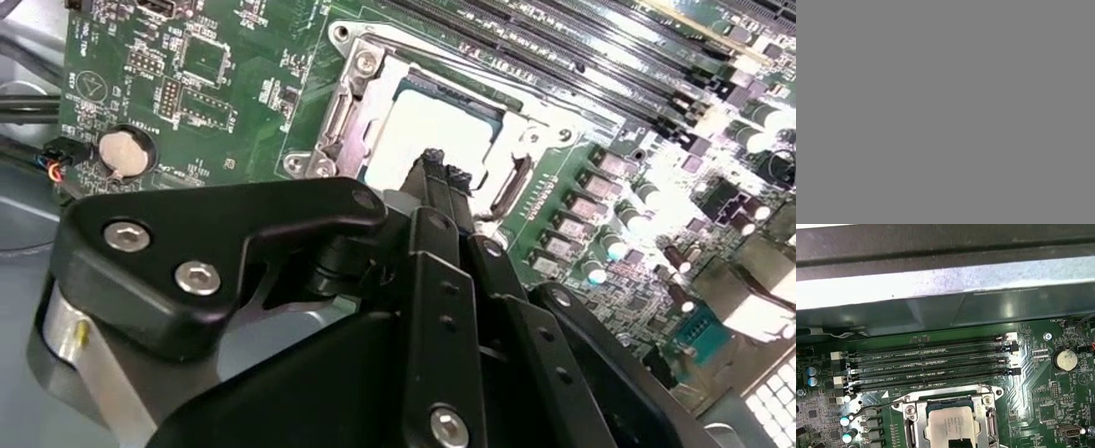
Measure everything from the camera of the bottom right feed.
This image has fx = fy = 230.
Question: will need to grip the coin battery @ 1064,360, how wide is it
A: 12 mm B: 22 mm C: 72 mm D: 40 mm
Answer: B

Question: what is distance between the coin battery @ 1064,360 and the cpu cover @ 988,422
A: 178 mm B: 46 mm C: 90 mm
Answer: C

